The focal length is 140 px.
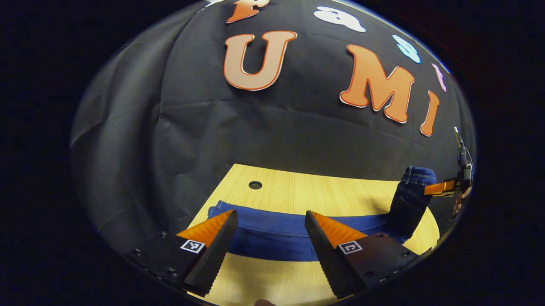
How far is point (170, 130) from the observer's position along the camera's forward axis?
452 mm

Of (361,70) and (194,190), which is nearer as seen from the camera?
(361,70)

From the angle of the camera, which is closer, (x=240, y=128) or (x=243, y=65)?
(x=243, y=65)

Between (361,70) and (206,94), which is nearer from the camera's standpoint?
(361,70)

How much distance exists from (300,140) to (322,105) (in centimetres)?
15.3

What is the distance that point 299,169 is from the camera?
508 mm

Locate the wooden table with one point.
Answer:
(323, 191)

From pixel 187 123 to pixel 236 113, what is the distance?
0.212 meters

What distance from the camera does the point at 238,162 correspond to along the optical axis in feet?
1.686

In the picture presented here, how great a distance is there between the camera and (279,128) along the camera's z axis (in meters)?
0.427

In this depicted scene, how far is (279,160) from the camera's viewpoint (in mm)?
494

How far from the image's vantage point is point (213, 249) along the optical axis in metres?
0.067

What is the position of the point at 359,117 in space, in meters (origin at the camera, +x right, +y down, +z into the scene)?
(0.295, -0.146, 0.378)

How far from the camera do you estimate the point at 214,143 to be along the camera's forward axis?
1.580ft

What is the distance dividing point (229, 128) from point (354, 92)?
1.429 feet

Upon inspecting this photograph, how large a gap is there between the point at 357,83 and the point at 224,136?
493 mm

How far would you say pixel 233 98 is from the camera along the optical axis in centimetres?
39.1

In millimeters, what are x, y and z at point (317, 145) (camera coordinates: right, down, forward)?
(156, -40, 450)
